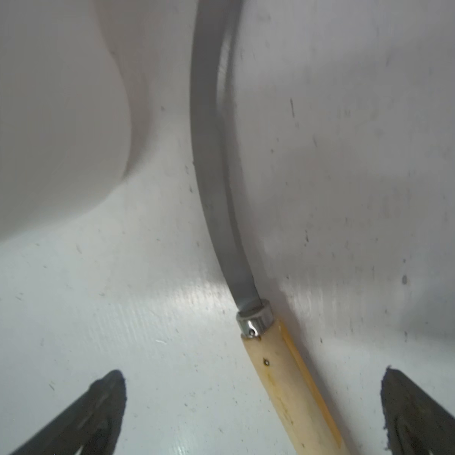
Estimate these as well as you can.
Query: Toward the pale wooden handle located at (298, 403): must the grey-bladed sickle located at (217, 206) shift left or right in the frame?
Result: Right
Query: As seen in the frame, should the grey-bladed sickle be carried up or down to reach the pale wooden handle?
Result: Down
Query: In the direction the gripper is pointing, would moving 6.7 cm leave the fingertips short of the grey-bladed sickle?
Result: No
